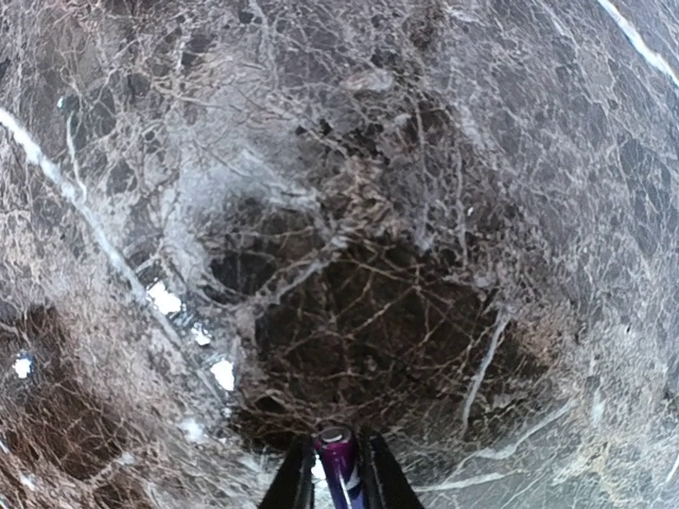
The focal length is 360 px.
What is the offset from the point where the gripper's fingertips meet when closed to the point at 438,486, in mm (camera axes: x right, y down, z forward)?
(32, 20, 5)

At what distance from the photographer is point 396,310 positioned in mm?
90

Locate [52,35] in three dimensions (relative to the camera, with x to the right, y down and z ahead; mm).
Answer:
(-90, -71, 78)

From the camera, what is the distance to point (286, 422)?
3.67 inches

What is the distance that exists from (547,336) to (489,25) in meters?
0.09

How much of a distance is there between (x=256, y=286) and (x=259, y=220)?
16 millimetres

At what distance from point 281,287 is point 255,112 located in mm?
44

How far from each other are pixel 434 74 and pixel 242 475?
0.13m

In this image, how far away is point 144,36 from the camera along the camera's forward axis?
8.0 cm

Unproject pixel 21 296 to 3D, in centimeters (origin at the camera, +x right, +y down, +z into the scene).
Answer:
(-10.1, 1.3, 8.8)

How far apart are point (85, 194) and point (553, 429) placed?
16.1cm

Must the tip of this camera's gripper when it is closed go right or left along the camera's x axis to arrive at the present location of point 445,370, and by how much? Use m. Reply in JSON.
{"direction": "right", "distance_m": 0.028}

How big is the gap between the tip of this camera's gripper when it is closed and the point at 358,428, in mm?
8

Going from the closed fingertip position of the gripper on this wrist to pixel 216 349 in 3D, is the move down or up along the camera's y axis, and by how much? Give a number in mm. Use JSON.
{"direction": "up", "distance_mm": 30}

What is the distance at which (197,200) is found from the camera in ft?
0.28

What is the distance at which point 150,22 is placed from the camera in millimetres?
79

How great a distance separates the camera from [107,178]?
0.08 meters

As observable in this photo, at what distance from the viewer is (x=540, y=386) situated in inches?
3.66

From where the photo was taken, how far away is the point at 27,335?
9.0cm

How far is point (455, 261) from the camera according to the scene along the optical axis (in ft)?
0.29

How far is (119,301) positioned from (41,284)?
0.03 metres

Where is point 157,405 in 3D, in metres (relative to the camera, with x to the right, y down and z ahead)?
(-0.051, 0.044, 0.093)
